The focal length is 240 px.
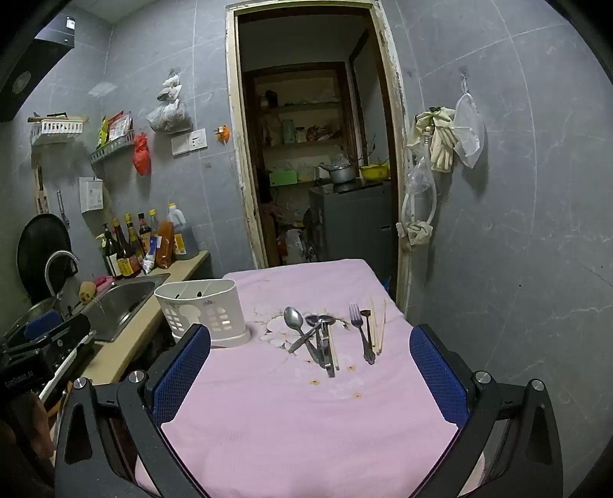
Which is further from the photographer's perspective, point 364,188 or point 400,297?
point 364,188

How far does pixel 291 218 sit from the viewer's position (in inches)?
87.52

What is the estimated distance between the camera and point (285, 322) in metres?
0.496

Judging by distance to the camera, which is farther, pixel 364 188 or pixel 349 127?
pixel 349 127

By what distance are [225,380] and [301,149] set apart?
2.155 m

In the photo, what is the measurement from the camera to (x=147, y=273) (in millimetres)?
835

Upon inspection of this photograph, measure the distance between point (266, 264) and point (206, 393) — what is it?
82.3 centimetres

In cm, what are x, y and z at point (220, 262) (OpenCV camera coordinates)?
(-41.1, 1.8, 105.2)

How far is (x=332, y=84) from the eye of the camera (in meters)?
1.853

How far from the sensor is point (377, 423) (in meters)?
0.251

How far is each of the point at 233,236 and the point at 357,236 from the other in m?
0.769

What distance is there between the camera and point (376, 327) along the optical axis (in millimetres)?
448

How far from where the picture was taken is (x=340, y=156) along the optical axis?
6.952 ft

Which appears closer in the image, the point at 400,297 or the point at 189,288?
the point at 189,288

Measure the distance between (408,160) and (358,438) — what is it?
1.047 m

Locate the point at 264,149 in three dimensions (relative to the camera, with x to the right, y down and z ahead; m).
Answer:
(-0.409, -1.030, 2.032)

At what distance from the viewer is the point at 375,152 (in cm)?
147.1

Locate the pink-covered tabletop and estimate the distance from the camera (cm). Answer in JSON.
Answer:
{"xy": [306, 421], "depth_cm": 27.1}
